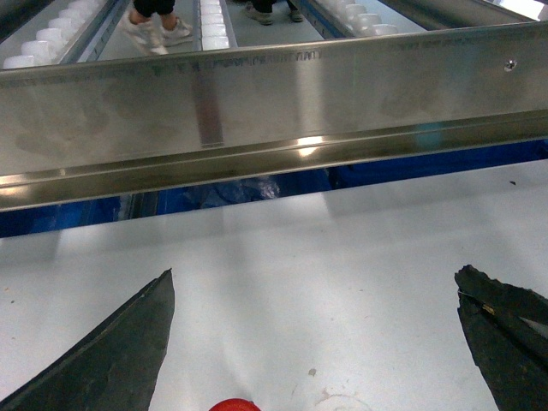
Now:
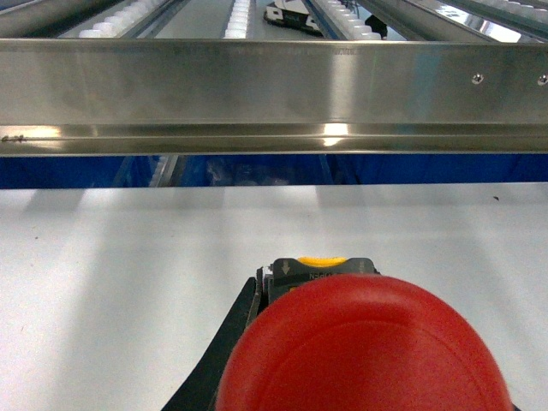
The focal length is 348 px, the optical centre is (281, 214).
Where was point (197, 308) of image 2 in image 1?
[219, 362]
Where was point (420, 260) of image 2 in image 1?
[450, 266]
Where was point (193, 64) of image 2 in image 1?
[179, 85]
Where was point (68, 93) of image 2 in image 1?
[24, 137]
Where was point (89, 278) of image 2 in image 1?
hidden
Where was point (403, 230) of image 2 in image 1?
[426, 233]
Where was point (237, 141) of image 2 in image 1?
[238, 164]
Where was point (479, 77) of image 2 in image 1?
[511, 63]
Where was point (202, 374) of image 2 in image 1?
on the gripper
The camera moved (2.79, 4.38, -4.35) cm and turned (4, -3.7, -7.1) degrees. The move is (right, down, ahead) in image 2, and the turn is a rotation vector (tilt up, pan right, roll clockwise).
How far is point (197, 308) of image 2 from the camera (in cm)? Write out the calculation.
In image 1: (219, 362)
Lens distortion: small
Without the rotation = (219, 362) rotated by (-4, 3.7, 7.1) degrees = (221, 382)
Shift in y = 382 - 308 = 74 px
Pixels from centre = 382 - 214 = 168 px
Depth = (focal length * move down - pixels from centre * move ahead) / shift = (348 * 4.38 - 168 * (-4.35)) / 74 = (1524.24 - (-730.8)) / 74 = 2255.04 / 74 = 30.5 cm
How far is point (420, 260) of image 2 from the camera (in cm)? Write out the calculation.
In image 1: (450, 266)
Lens distortion: small
Without the rotation = (450, 266) rotated by (-4, 3.7, 7.1) degrees = (472, 316)
Shift in y = 316 - 260 = 56 px
Pixels from centre = 316 - 214 = 102 px
Depth = (focal length * move down - pixels from centre * move ahead) / shift = (348 * 4.38 - 102 * (-4.35)) / 56 = (1524.24 - (-443.7)) / 56 = 1967.94 / 56 = 35.1 cm
